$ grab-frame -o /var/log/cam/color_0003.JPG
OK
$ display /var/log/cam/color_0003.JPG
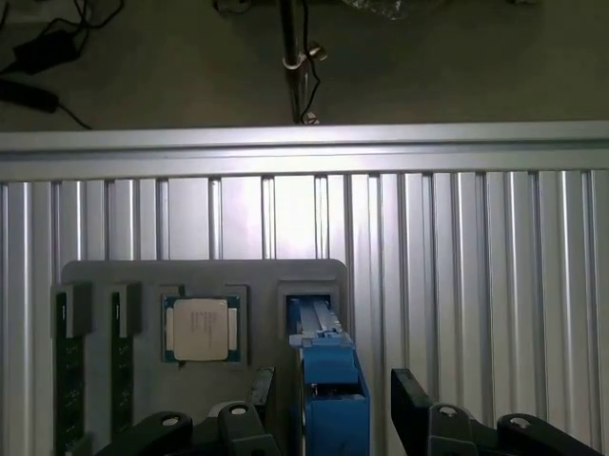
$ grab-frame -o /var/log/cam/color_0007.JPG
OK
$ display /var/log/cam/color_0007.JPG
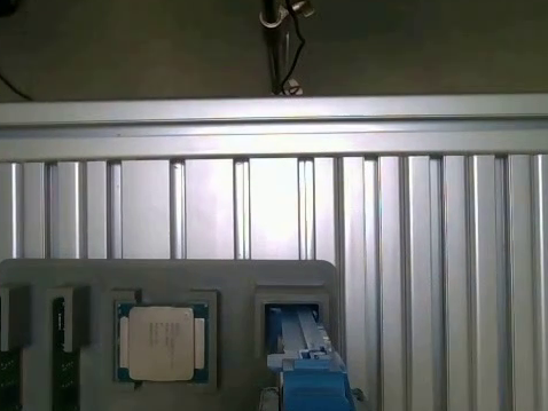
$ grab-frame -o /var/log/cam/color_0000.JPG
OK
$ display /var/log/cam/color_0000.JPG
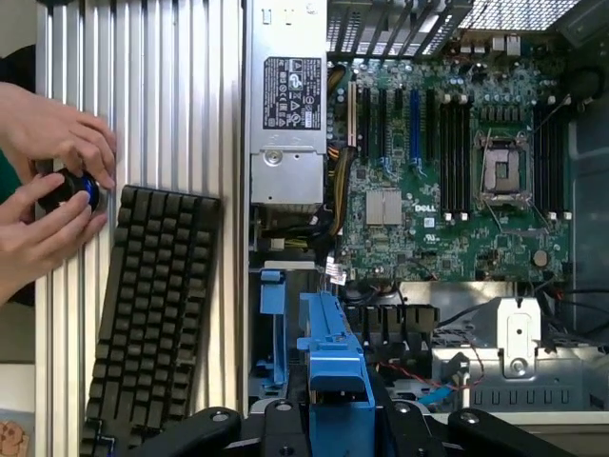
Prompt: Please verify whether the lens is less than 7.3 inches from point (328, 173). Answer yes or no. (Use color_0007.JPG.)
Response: No

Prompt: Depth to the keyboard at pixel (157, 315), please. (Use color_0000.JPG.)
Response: 17.8 inches

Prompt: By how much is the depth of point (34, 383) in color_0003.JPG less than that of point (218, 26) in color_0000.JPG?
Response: 8.7 inches

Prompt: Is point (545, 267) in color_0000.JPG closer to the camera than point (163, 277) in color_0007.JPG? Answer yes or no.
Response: No

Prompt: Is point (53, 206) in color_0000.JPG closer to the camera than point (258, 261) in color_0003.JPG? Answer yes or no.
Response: No

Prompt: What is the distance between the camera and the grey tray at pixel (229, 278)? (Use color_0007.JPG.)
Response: 10.4 inches

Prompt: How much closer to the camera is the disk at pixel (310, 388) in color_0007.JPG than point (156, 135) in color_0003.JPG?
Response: 6.9 inches

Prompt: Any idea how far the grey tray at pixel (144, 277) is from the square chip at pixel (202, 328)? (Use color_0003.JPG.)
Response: 2.3 inches

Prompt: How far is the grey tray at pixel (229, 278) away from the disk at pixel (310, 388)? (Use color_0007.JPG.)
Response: 6.5 inches

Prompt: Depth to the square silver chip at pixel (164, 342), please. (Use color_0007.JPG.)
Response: 9.8 inches

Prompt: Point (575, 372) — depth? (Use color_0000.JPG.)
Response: 15.7 inches

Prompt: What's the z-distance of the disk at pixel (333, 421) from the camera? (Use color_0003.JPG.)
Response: 4.5 inches

